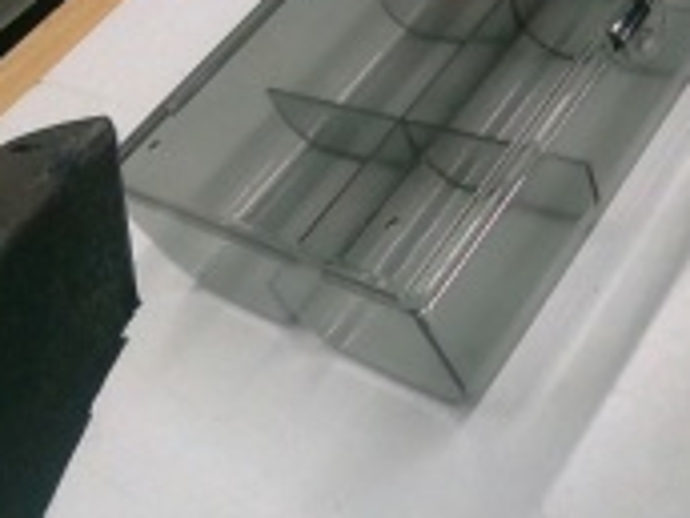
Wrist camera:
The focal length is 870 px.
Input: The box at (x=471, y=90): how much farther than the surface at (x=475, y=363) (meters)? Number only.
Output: 0.068
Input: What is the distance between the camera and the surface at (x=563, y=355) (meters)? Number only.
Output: 0.208
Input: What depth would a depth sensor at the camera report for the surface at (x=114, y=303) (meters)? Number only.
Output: 0.105
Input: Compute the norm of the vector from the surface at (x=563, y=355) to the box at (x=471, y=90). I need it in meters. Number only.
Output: 0.097
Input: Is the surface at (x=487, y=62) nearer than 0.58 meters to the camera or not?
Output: yes
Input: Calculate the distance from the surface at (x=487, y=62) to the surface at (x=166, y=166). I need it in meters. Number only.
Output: 0.104
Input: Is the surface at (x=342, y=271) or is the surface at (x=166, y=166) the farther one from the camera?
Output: surface at (x=166, y=166)
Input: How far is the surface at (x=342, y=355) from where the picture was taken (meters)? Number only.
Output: 0.237
